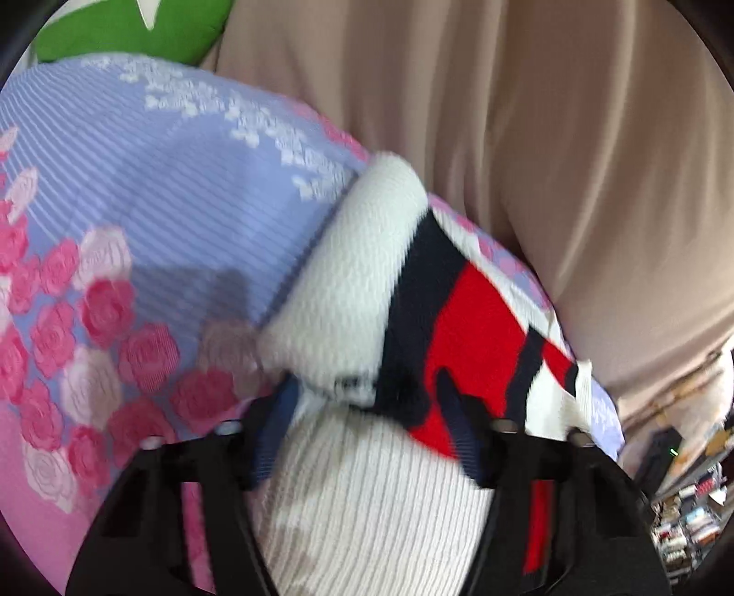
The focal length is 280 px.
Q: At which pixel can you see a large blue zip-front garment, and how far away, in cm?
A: not visible
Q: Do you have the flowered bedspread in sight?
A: yes
